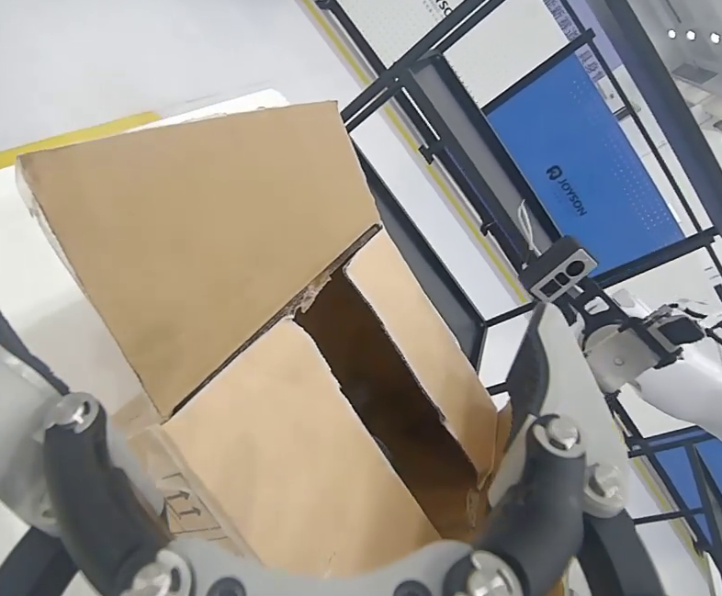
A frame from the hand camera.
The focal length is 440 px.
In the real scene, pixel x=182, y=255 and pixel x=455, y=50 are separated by 2.999m, point to point.
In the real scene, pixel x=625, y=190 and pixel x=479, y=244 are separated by 0.924m, point to point.
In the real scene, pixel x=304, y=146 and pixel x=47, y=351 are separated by 0.242m, point to point.
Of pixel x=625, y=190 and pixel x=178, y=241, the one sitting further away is pixel x=625, y=190.
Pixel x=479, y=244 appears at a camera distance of 3.167m.
